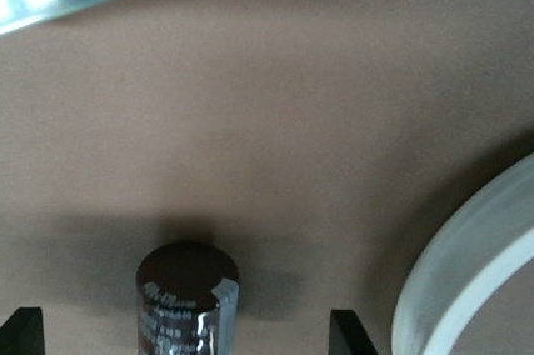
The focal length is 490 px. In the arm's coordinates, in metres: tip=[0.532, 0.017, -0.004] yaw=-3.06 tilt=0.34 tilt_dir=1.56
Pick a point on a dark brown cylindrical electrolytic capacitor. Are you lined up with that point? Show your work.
Dark brown cylindrical electrolytic capacitor: at (184, 346)
Spot straight below the gripper: (186, 335)
Error right in the image ≈ 0.003 m
Error up in the image ≈ 0.019 m, after correcting for the viewing angle (in raw pixels, the point is below the landing spot)
Image right, in the arm's axes = (cos(yaw), sin(yaw)) = (cos(-3.06), sin(-3.06)) = (-0.997, -0.082)
Image up, in the arm's axes = (-sin(yaw), cos(yaw)) = (0.082, -0.997)
Move = error right × image right + error up × image up = 0.003 × (-0.997, -0.082) + 0.019 × (0.082, -0.997) = (-0.001, -0.019) m
Target = tip + move = (0.532, 0.017) + (-0.001, -0.019) = (0.531, -0.002) m
Length of the move = √((-0.001)² + (-0.019)²) = 0.019 m
Lined up (within 0.02 m)? 0.019 < 0.02, so yes
